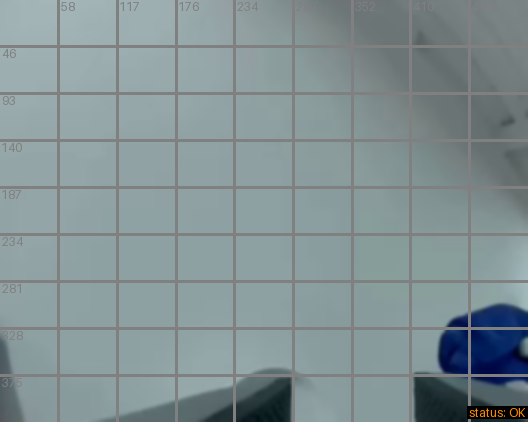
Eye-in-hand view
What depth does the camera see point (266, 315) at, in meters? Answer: 0.519 meters
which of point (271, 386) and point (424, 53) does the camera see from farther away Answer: point (424, 53)
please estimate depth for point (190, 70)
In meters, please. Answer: 0.650 meters
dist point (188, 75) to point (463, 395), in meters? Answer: 0.775 meters
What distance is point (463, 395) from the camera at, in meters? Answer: 0.042 meters
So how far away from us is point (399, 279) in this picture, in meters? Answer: 0.631 meters
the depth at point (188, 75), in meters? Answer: 0.644 meters
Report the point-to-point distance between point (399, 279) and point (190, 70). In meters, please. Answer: 0.835 meters
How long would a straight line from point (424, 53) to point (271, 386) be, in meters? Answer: 1.682 meters
